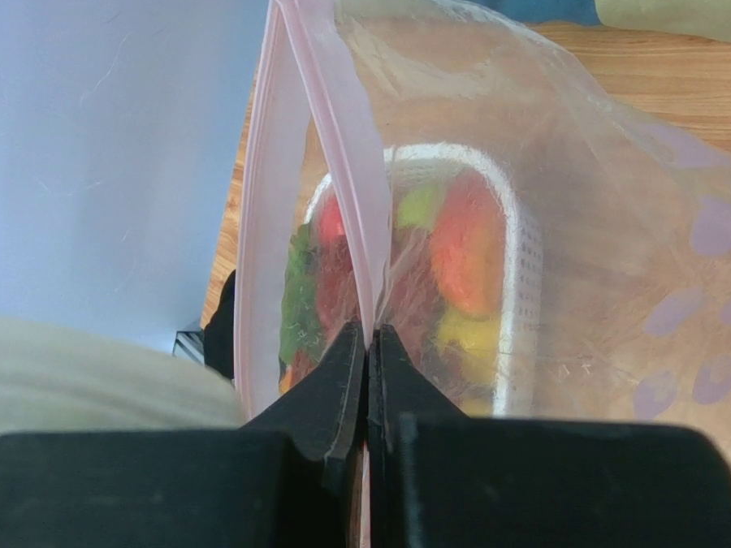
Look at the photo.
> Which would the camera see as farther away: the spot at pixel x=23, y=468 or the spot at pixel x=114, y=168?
spot at pixel x=114, y=168
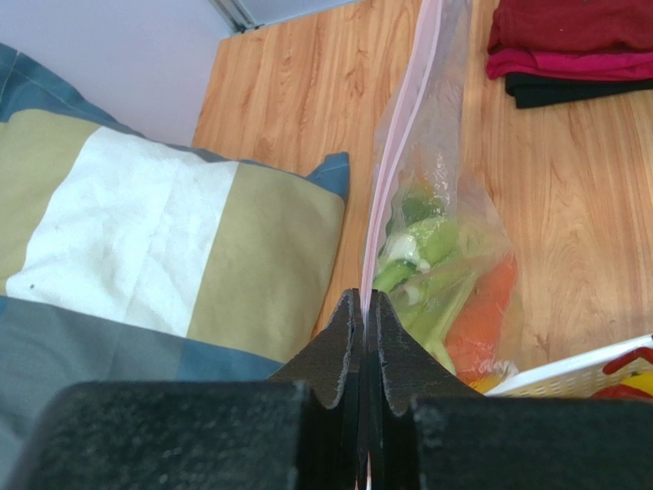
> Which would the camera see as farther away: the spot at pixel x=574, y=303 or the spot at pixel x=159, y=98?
spot at pixel x=159, y=98
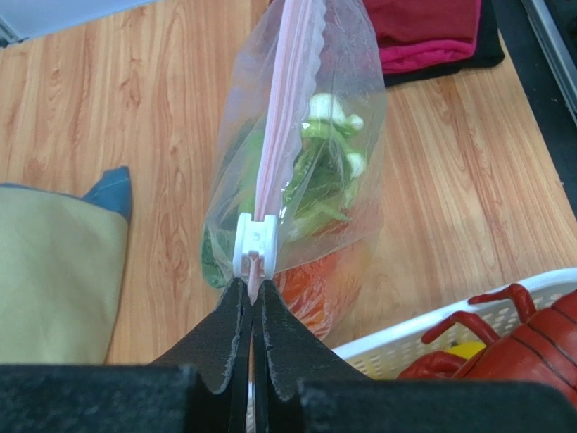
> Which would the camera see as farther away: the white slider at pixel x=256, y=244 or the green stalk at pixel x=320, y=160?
green stalk
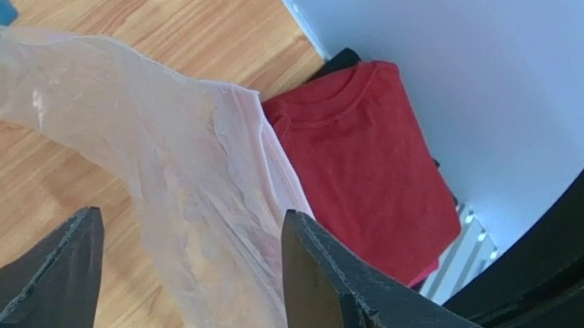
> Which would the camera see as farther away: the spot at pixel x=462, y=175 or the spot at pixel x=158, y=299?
spot at pixel x=462, y=175
